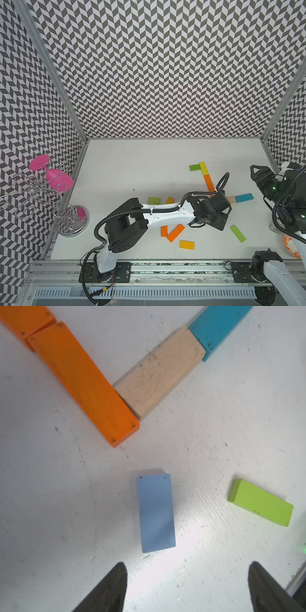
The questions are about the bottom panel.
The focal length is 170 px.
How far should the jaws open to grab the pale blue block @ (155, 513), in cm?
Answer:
2.9 cm
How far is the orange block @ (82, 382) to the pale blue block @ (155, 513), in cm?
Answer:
11.1 cm
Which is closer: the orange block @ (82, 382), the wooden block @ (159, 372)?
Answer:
the orange block
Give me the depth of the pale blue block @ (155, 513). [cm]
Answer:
14.7 cm
